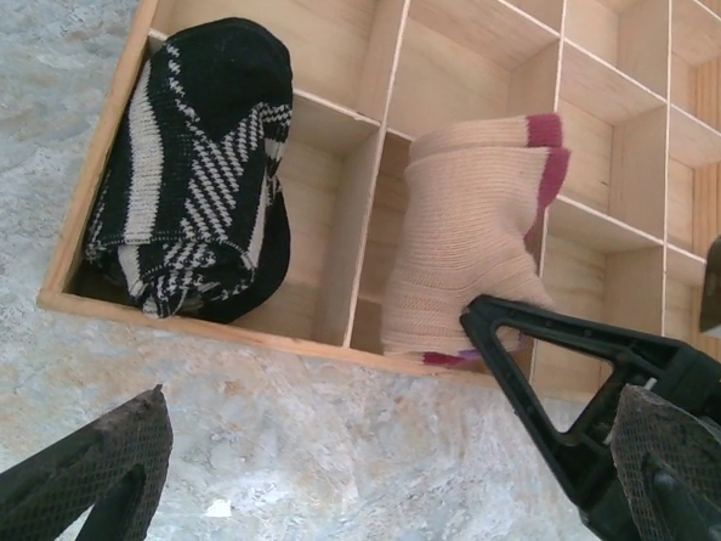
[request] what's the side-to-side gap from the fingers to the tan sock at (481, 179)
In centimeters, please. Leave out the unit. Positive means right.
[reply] 3.7
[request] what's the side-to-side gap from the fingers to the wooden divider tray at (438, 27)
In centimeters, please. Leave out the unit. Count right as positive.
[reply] 3.1
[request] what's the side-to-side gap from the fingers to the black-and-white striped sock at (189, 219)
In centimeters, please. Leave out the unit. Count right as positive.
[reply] -7.3
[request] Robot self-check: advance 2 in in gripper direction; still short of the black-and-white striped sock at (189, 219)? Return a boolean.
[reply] True
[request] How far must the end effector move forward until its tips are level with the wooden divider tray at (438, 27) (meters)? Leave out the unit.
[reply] 0.273
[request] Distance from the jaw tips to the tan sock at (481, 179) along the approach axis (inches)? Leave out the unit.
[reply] 4.7
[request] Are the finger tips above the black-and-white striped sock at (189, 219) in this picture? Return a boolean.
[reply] False
